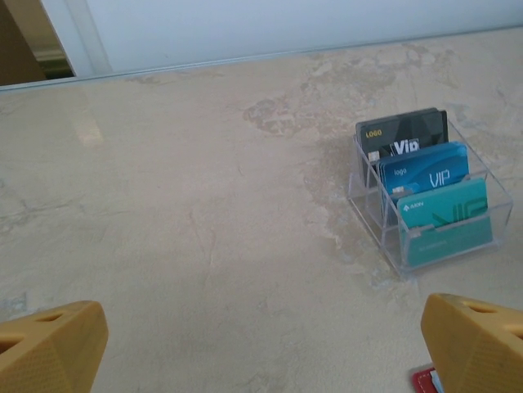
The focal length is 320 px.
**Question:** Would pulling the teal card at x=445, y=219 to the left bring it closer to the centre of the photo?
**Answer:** yes

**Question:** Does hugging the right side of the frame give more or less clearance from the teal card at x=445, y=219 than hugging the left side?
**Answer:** less

